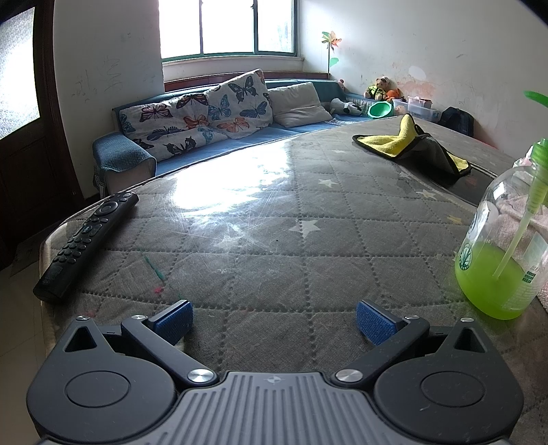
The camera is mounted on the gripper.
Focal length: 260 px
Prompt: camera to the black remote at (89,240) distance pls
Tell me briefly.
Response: The black remote at (89,240) is at a depth of 7.4 in.

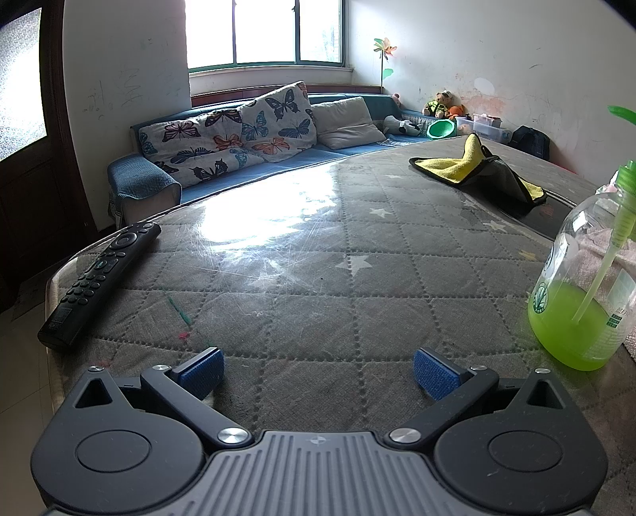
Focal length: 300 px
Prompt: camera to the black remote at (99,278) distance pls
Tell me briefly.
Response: The black remote at (99,278) is at a depth of 7.4 in.

